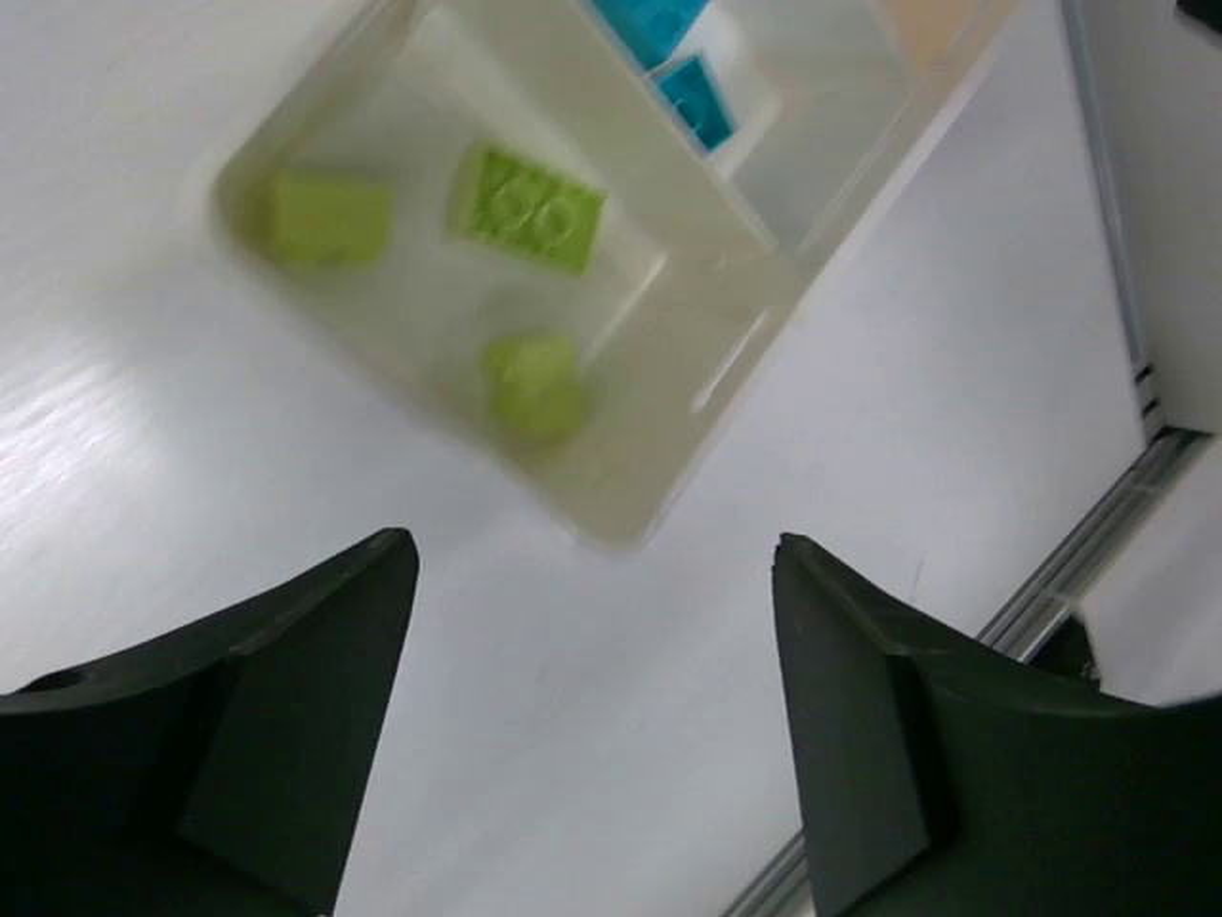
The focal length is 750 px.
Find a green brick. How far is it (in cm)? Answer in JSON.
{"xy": [516, 205], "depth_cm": 24.6}
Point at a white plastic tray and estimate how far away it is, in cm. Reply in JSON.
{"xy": [711, 253], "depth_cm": 27.2}
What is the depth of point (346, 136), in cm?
23.8
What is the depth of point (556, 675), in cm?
32.0
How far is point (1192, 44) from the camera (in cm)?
40.4
